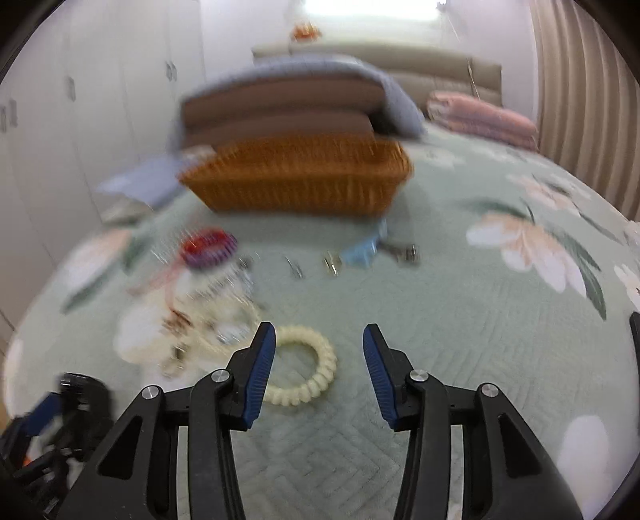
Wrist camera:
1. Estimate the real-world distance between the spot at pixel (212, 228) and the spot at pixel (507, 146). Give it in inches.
Close to 54.0 inches.
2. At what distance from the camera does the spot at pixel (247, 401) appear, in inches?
2.7 inches from the camera.
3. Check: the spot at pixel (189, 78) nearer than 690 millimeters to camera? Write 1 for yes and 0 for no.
0
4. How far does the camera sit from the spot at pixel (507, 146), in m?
That's 0.871 meters.
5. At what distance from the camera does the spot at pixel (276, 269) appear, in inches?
Around 8.4 inches.
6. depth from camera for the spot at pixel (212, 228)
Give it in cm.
Depth: 28.4 centimeters.
